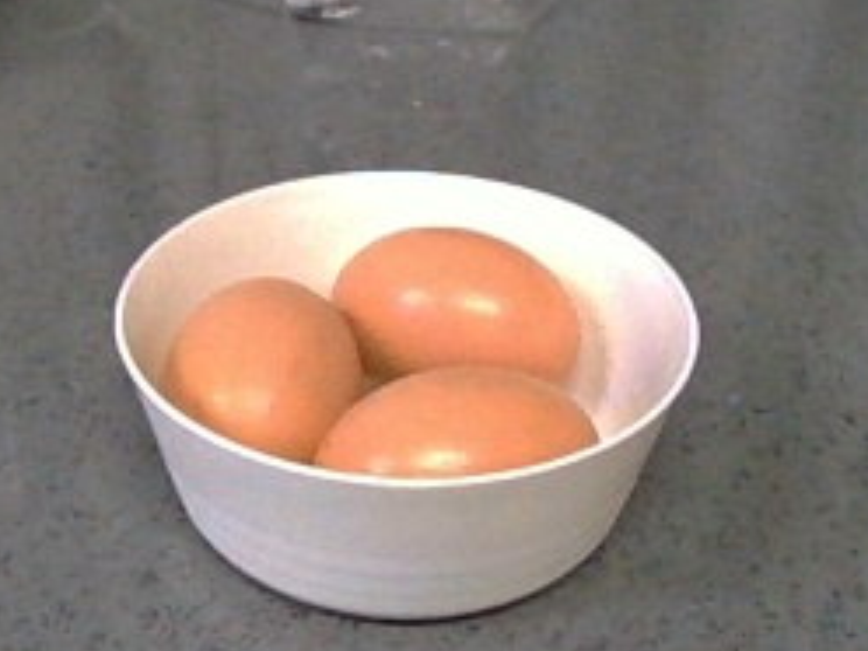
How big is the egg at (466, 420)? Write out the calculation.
True size ~ 4.9 cm
Opposite edges: (324, 438), (577, 406)
Size in the image = sqrt((577 - 324)**2 + (438 - 406)**2) = 255 px
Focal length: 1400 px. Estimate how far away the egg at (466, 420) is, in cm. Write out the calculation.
Depth = focal length * true size / size in the image = 1400 * 4.9 / 255 = 26.9 cm
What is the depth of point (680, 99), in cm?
50.4
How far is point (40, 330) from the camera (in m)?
0.363
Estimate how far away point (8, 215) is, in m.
0.418
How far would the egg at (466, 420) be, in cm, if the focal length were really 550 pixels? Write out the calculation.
Depth = focal length * true size / size in the image = 550 * 4.9 / 255 = 10.6 cm
